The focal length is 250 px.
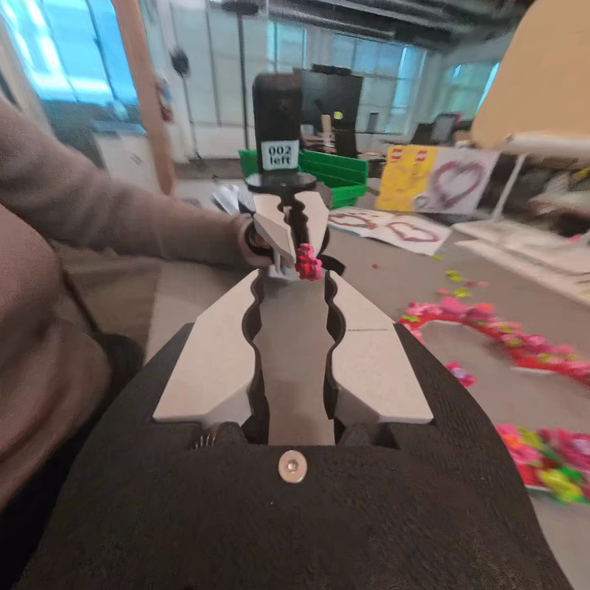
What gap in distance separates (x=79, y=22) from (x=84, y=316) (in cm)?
482.1

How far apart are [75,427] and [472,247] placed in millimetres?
614

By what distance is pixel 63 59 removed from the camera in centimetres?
340.8

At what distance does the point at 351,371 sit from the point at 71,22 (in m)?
5.701

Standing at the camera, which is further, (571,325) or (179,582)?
(571,325)

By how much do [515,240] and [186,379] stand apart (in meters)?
0.611

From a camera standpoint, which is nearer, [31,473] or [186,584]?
[186,584]

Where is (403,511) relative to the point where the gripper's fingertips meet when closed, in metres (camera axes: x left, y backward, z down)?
(-0.020, 0.109, 0.052)

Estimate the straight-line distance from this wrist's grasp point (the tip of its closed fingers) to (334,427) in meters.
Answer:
0.111

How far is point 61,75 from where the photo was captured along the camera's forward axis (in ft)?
11.301

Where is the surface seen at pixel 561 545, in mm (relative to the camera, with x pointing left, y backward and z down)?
(-137, -127, 128)

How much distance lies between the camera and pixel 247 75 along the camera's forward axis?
450.8 centimetres

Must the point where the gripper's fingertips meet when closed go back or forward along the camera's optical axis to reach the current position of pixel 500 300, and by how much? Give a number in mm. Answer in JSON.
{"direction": "forward", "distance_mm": 157}

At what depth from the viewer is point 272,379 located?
0.203m

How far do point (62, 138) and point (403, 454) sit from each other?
4.760 m

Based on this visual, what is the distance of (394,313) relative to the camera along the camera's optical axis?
281 mm

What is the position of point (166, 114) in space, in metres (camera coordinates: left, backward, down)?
(1.310, -2.522, -1.839)

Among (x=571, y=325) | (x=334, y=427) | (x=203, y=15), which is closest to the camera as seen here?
(x=334, y=427)

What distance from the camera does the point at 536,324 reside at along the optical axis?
10.83 inches

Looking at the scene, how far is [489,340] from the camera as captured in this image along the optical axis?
24.9 cm

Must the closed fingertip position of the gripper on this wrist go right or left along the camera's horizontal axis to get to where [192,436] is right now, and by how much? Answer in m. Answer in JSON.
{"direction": "left", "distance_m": 0.024}

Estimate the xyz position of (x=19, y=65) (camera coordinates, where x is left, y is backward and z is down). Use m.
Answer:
(3.152, -2.832, -2.625)

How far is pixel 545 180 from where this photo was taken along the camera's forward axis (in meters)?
3.405

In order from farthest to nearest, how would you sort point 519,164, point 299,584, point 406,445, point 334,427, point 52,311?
point 519,164 → point 52,311 → point 334,427 → point 406,445 → point 299,584

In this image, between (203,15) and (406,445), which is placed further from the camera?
(203,15)

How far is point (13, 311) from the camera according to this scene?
0.190 metres

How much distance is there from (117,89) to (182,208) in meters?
5.169
